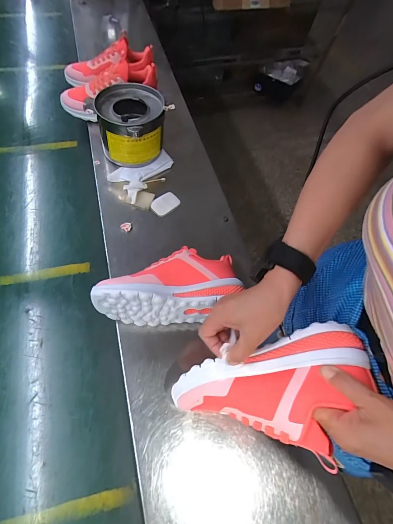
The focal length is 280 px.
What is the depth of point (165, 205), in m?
0.589
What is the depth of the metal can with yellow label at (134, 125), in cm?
61.8
